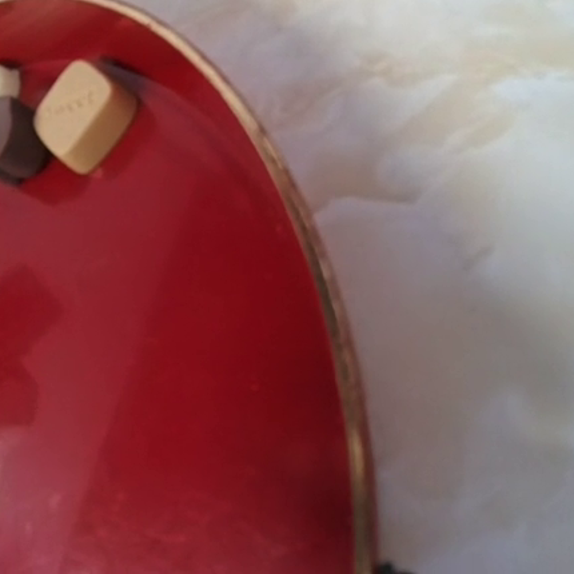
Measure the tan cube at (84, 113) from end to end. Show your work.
Real size ~ 2.5 cm
Edge pixels: (55, 155), (111, 77)
Size in pixels = sqrt((111 - 55)**2 + (155 - 77)**2) = 96 px
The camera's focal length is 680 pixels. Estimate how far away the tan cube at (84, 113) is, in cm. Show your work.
Distance from the camera = focal length * real size / size in pixels = 680 * 2.5 / 96 = 17.7 cm
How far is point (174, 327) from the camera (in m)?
0.15
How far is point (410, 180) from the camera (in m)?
0.13
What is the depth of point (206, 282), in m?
0.14
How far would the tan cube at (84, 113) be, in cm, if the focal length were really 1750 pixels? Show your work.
Distance from the camera = focal length * real size / size in pixels = 1750 * 2.5 / 96 = 45.6 cm
